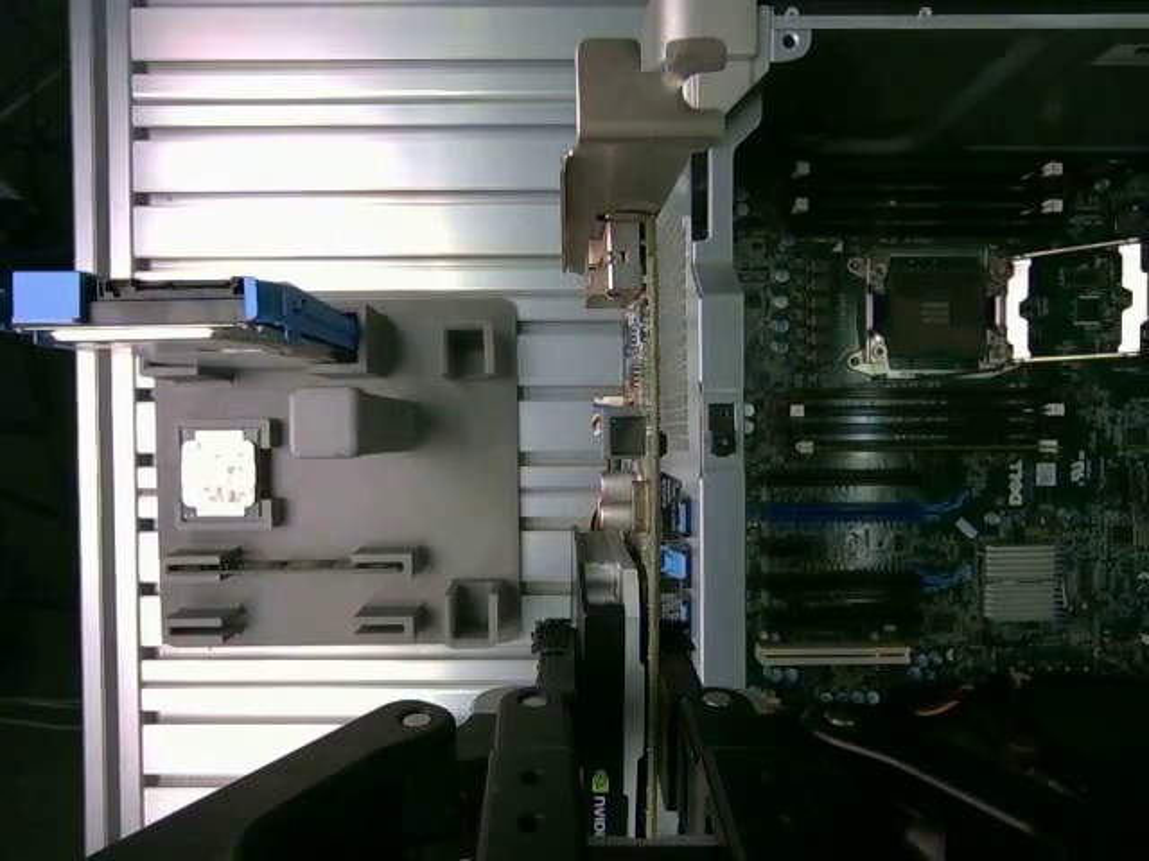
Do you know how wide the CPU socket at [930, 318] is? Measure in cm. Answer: Width-wise, the CPU socket at [930, 318] comes in at 8.2cm.
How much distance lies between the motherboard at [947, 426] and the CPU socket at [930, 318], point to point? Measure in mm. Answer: distance from the motherboard at [947, 426] to the CPU socket at [930, 318] is roughly 63mm
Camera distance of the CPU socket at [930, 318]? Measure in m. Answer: The z-distance from the camera to the CPU socket at [930, 318] is 0.408m.
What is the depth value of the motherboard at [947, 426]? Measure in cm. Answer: The distance from the camera to the motherboard at [947, 426] is 41.0cm.
